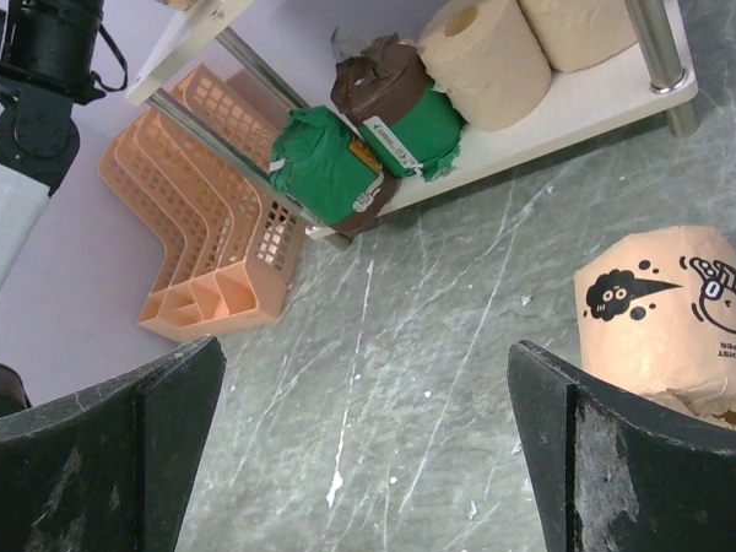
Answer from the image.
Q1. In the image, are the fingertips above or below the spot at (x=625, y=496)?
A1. Above.

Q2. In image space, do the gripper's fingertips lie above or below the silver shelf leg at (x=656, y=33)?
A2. Below.

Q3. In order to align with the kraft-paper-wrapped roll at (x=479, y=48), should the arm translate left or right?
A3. Right.

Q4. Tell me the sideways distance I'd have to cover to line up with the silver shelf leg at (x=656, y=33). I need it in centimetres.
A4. Right by 22.4 centimetres.

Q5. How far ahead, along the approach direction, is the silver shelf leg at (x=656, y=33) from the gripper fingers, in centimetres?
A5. Approximately 32.6 centimetres.

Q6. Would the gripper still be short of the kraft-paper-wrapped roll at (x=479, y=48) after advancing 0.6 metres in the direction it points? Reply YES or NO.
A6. NO.

